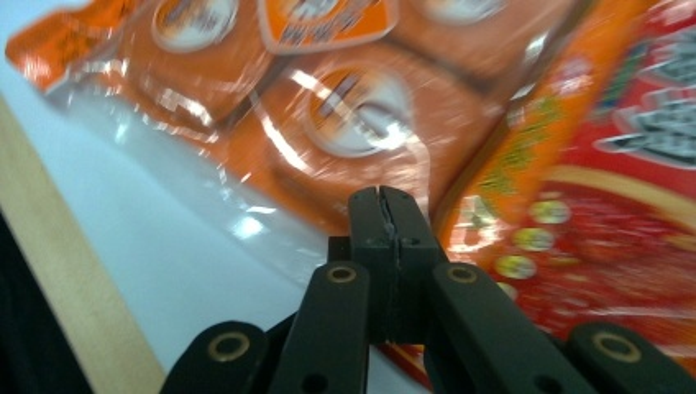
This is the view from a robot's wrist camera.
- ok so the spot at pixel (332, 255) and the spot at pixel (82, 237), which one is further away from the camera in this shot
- The spot at pixel (82, 237).
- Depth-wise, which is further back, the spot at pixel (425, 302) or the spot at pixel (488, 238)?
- The spot at pixel (488, 238).
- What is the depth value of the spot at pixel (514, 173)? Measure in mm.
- 124 millimetres.
